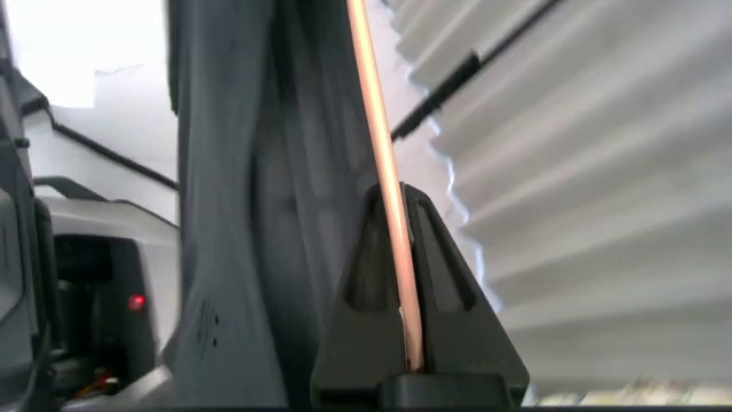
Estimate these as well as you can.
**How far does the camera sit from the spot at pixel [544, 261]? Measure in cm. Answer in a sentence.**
I'd estimate 126 cm.

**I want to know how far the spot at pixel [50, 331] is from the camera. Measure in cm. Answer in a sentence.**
Its depth is about 34 cm.

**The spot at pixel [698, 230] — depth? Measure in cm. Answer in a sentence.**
The camera is 91 cm from the spot at pixel [698, 230].

